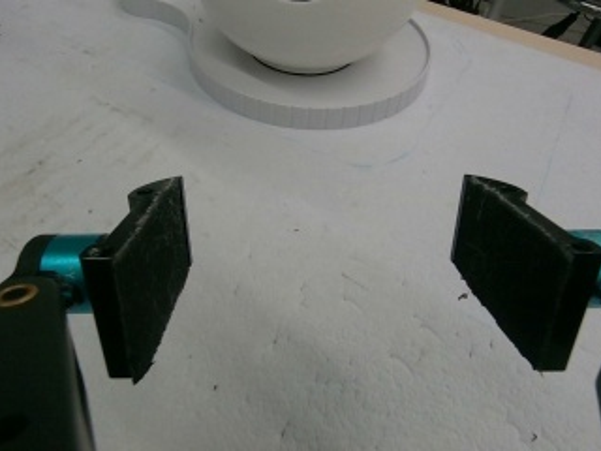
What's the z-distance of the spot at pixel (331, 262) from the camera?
Depth: 185 millimeters.

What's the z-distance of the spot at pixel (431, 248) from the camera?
Depth: 193 millimeters.

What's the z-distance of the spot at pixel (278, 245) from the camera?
Depth: 189 millimeters.

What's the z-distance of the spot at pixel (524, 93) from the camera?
Depth: 279 millimeters.

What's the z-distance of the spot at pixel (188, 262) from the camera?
Depth: 120 millimeters.

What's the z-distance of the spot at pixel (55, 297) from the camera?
Depth: 68 millimeters.

